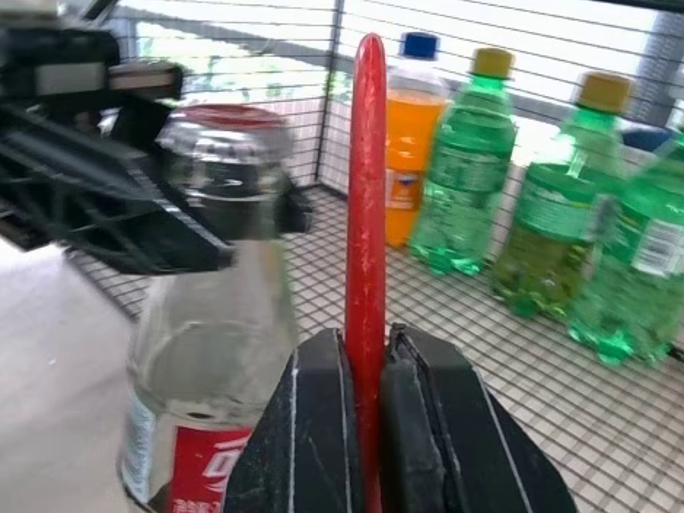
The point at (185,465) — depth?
5.8 in
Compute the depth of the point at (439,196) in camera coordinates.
16.3 in
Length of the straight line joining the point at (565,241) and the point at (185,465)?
11.4 in
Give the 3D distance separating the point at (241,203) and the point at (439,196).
11.8 in
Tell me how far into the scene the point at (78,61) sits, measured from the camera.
6.4 in
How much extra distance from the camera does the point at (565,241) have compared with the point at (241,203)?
9.2 in
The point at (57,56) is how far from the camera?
6.1 in
